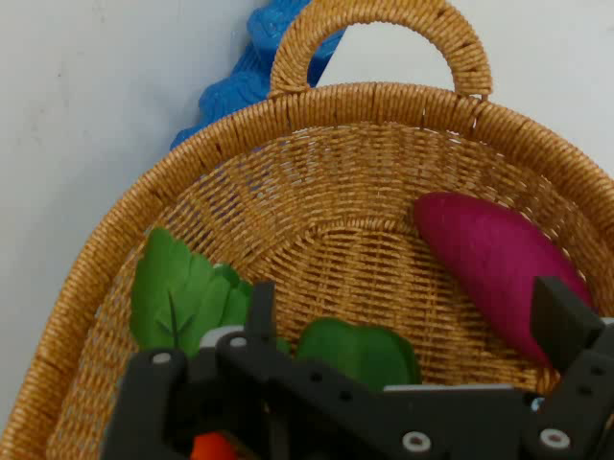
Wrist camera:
The green vegetable seen at [360, 350] lies at roughly 24.0 cm from the camera.
Of the magenta vegetable seen at [500, 261] and the spot at pixel [297, 103], the shallower in depth is the magenta vegetable seen at [500, 261].
Of the spot at pixel [164, 182] and the spot at pixel [16, 240], the camera is farther from the spot at pixel [16, 240].
The spot at pixel [451, 58] has a depth from the camera of 27.6 cm.
Comparing how far the spot at pixel [275, 204] and the spot at pixel [107, 391] are from the camera, the nearer is the spot at pixel [107, 391].
From the viewpoint of this photo, the spot at pixel [548, 224] is 28.3 cm away.
